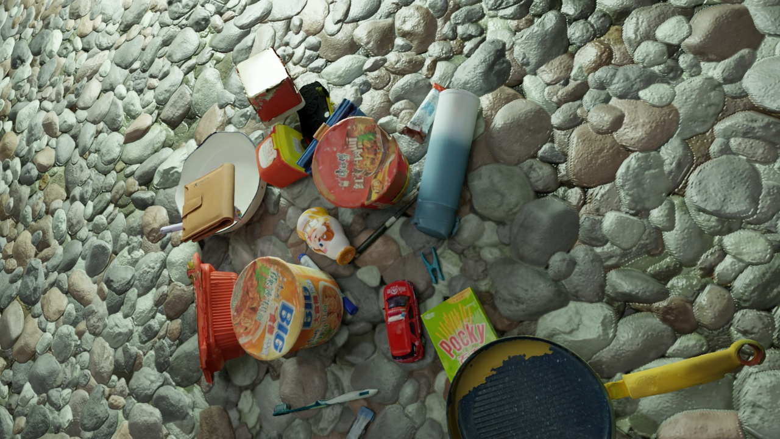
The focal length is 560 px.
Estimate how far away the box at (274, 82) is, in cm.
100.1
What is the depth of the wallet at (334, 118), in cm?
91.4
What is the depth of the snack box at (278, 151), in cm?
98.0
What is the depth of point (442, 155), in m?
0.802
